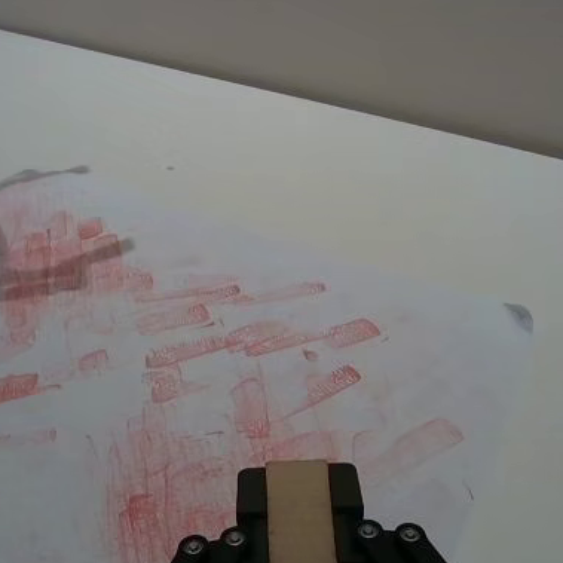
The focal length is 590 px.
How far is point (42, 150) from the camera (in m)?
0.346
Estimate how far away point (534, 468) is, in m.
0.198
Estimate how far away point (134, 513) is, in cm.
19.1
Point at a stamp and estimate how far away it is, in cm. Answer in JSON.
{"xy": [300, 534], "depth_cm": 14.6}
